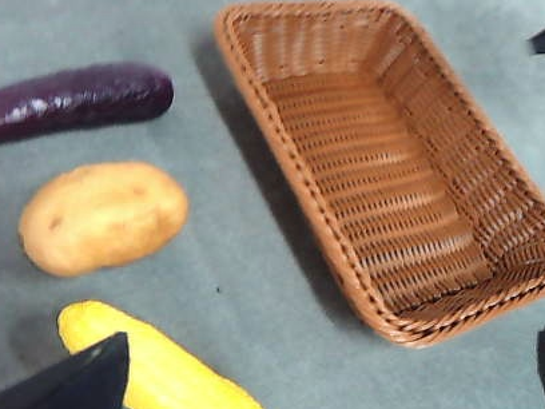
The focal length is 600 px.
Operator: How wide is the orange-brown potato @ (107, 214) from the gripper's point of view? (in cm)
Robot: About 6.0 centimetres.
Operator: I want the one farther from the camera, the wicker basket @ (437, 231) or the purple eggplant @ (119, 91).
Robot: It would be the wicker basket.
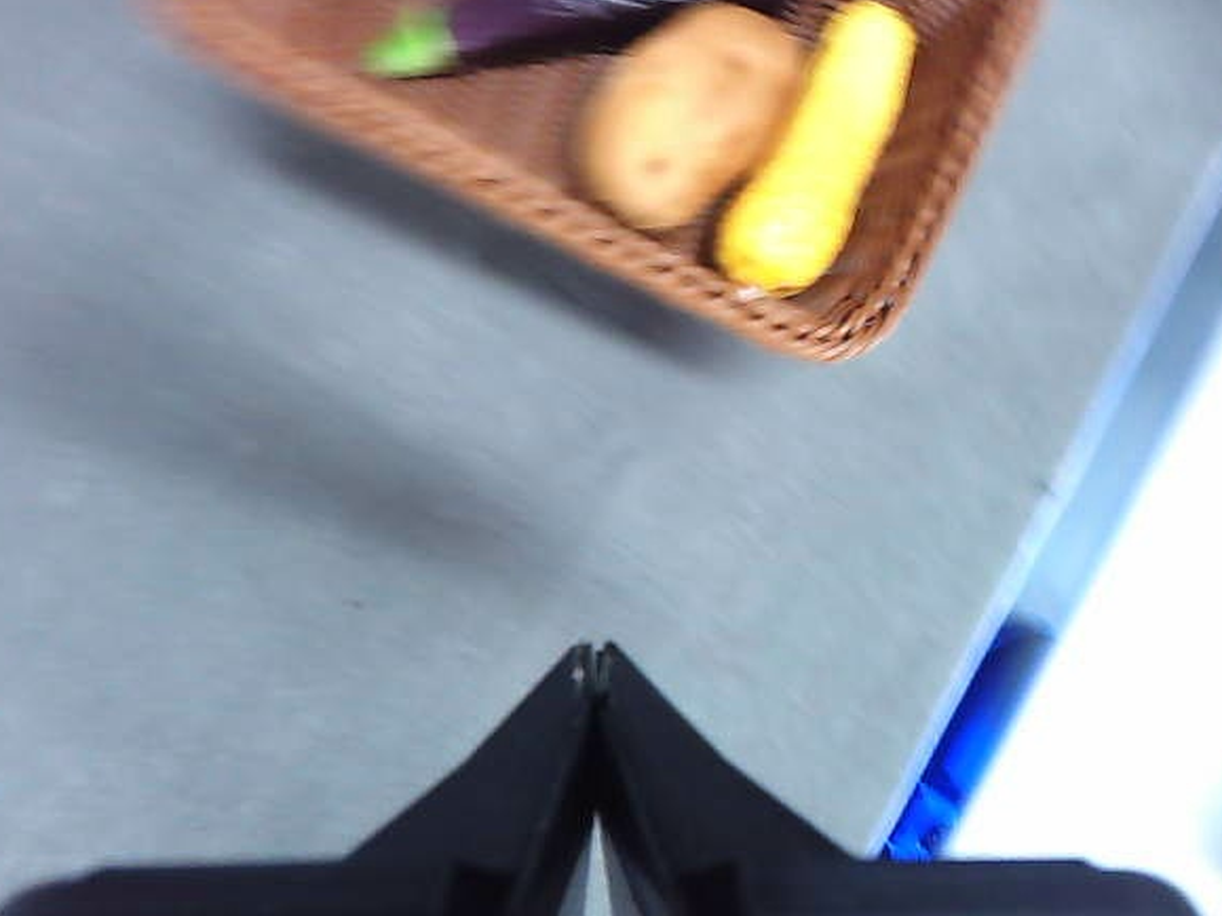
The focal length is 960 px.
Operator: How wide is the potato @ (689, 108) from the gripper's point of view? (in cm)
Robot: About 7.3 centimetres.
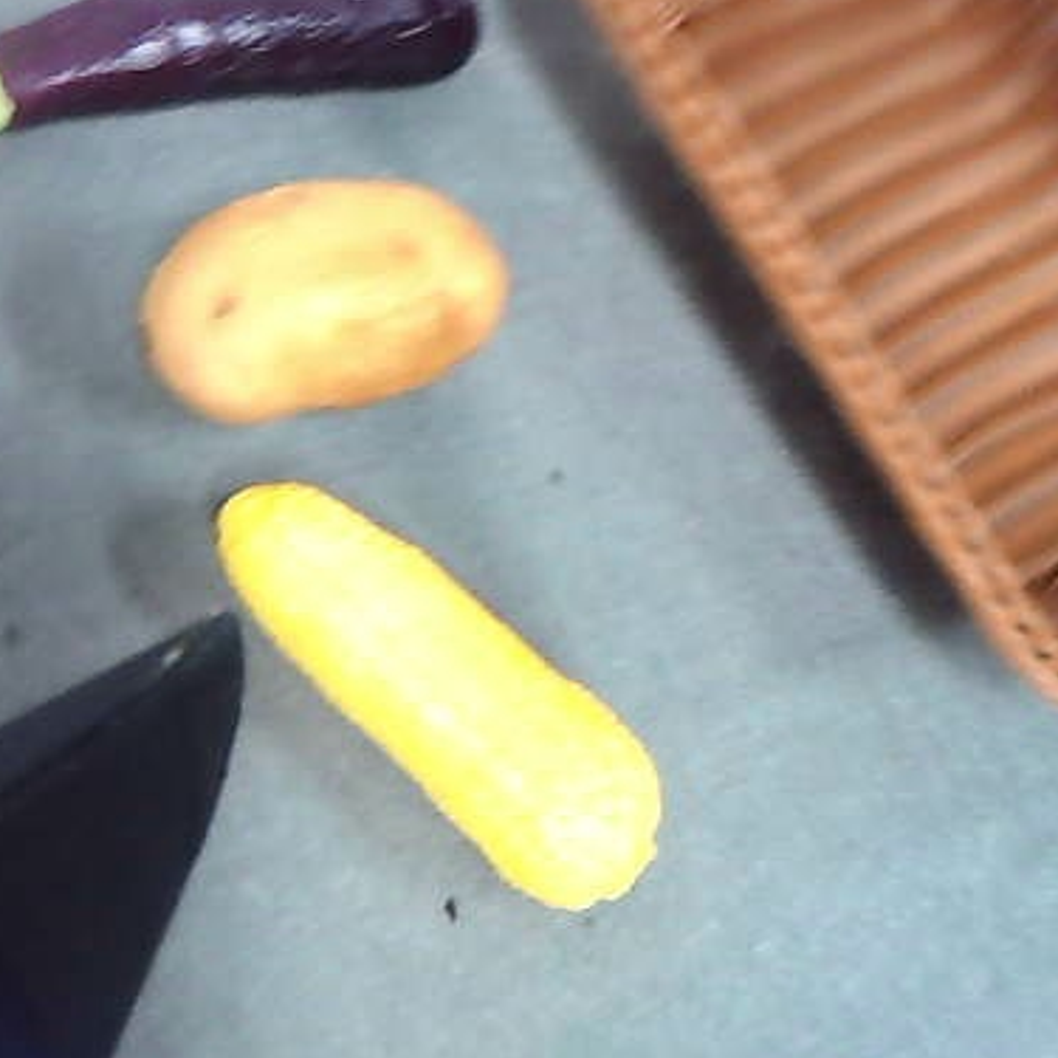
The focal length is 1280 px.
Operator: How wide is the bumpy yellow corn @ (517, 751) from the gripper's point of view? (in cm)
Robot: About 4.0 centimetres.
